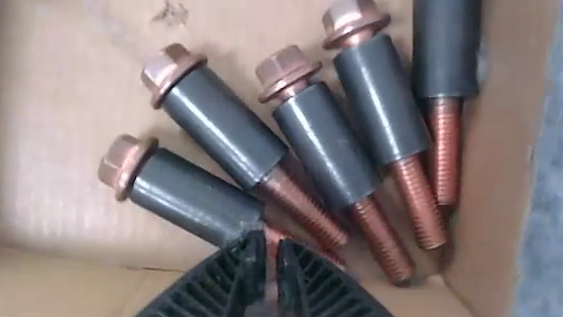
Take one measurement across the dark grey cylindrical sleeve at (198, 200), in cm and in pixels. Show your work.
Actual size ≈ 1.8 cm
Edge pixels: (184, 228), (212, 176)
Size in the image = √((212 - 184)² + (228 - 176)²) = 59 px
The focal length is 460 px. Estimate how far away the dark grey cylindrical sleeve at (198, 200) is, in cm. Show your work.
Depth = focal length · actual size / size in the image = 460 · 1.8 / 59 = 14.0 cm
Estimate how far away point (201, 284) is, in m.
0.108
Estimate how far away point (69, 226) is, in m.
0.153
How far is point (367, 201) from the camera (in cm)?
14.4
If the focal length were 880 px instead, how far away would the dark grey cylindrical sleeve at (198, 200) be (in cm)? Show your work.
Depth = focal length · actual size / size in the image = 880 · 1.8 / 59 = 26.8 cm
